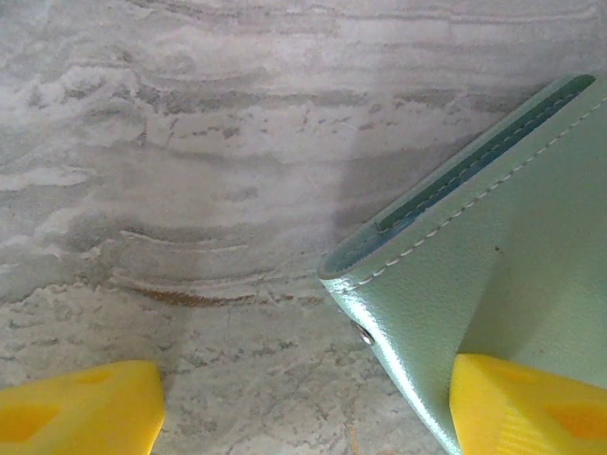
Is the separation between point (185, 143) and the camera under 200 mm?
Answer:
yes
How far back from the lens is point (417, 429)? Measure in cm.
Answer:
Maybe 11.2 cm.
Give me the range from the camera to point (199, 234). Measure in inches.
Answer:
It's roughly 3.5 in from the lens.
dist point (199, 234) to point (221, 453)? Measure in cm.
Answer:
That's roughly 5.0 cm.
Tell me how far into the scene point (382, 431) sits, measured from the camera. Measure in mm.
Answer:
Roughly 110 mm from the viewpoint.
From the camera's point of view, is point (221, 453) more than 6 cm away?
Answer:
yes
